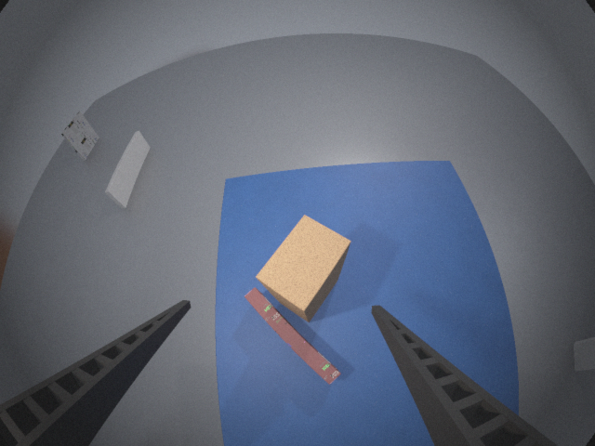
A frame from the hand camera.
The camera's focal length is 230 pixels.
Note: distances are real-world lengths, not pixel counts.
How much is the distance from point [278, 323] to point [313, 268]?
15.1cm
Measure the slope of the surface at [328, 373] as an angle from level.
0 degrees
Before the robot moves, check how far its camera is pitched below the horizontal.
60 degrees
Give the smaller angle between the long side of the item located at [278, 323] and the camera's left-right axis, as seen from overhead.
46 degrees
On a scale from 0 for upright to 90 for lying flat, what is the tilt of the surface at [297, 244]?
90 degrees
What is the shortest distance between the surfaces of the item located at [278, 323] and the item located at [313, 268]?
1.3cm
